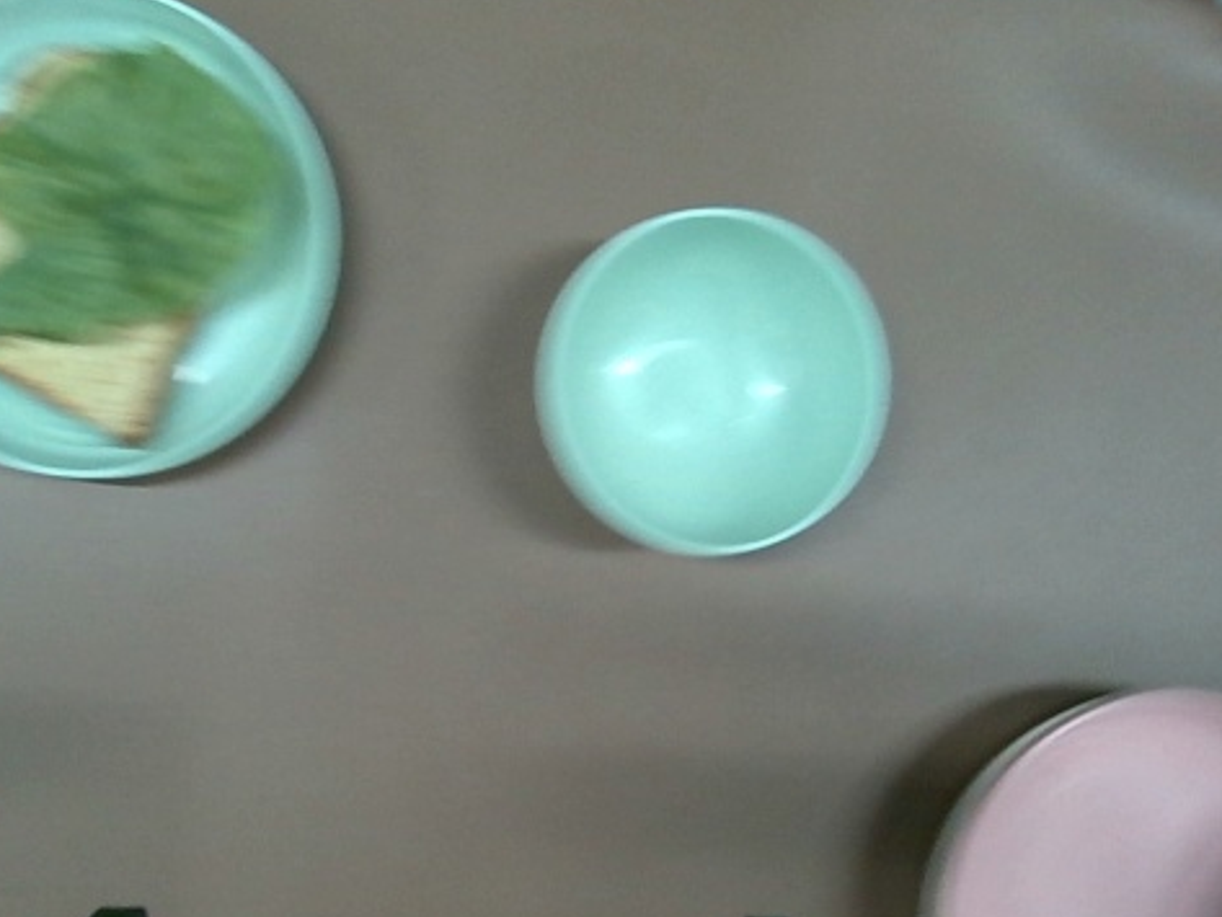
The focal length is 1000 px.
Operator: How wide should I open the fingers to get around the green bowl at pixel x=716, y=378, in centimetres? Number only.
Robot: 14.1
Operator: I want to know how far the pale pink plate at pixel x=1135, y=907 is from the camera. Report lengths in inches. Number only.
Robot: 17.5
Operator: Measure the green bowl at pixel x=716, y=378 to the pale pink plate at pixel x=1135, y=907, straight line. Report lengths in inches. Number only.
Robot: 11.9
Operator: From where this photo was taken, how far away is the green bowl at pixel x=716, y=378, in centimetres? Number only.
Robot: 43.1
